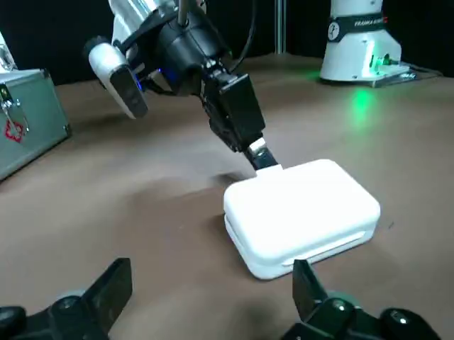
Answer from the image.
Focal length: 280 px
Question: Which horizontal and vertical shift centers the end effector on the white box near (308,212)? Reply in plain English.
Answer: 0.066 m to the right and 0.017 m up.

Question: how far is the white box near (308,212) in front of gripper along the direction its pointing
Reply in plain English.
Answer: 0.048 m along the approach axis.

